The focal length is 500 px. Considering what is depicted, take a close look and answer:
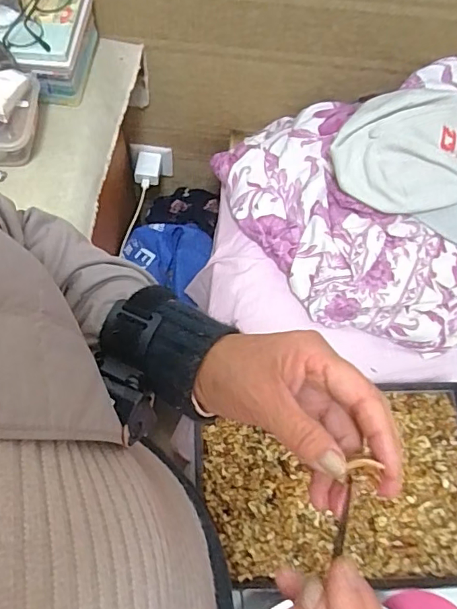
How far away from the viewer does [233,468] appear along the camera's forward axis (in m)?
0.662

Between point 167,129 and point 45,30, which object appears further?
point 167,129

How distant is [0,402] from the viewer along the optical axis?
7.62 inches

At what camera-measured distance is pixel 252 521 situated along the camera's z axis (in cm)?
63.9

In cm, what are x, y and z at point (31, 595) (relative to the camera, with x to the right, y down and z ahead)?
(-7.5, 11.1, 18.0)

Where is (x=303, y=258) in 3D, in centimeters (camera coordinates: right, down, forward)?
(10.6, -6.5, 74.0)

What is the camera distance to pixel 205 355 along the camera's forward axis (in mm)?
299

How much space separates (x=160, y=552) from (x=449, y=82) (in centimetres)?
73.4

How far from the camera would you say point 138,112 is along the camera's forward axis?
3.031ft

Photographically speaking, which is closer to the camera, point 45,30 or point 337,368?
point 337,368

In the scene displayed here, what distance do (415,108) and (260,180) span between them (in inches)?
9.10

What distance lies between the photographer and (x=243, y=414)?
11.01 inches

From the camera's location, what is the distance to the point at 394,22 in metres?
0.720

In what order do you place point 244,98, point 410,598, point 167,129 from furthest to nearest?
point 167,129 → point 244,98 → point 410,598

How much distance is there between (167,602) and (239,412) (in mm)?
108

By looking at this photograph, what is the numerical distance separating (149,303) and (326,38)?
59.4 cm

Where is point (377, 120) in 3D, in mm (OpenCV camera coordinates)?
(201, -251, 720)

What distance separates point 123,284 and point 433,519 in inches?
21.50

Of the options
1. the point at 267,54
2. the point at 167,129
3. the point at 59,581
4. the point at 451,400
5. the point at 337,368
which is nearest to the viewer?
the point at 59,581

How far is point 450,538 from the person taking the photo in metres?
0.643

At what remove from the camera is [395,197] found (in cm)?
70.3

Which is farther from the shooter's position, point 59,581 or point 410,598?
point 410,598

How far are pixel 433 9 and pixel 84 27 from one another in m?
0.466
